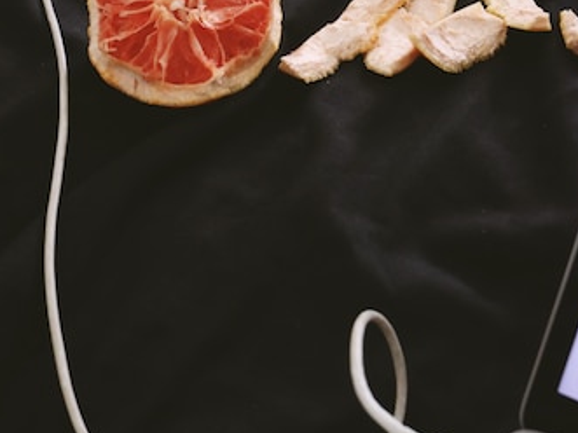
the grapefruit half near (180,25) distance to camera: 89.7 centimeters
